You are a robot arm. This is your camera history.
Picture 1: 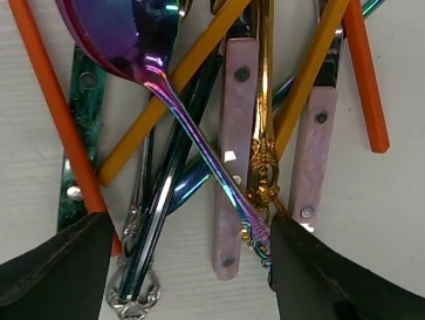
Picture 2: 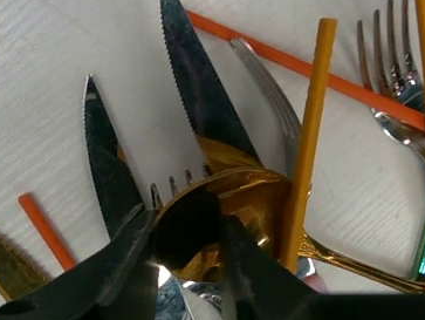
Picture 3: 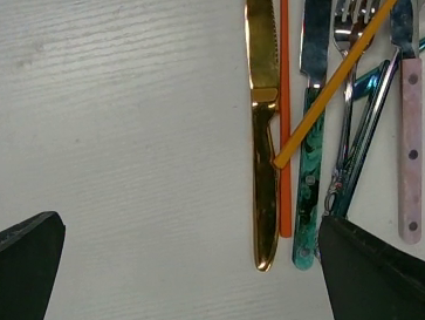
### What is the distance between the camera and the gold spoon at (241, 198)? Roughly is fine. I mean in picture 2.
about 0.14 m

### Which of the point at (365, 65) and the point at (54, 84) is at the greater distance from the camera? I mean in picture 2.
the point at (365, 65)

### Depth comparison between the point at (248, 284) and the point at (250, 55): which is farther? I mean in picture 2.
the point at (250, 55)

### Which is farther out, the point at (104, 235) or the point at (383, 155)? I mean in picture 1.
the point at (383, 155)

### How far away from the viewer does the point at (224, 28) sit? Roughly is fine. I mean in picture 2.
about 0.16 m

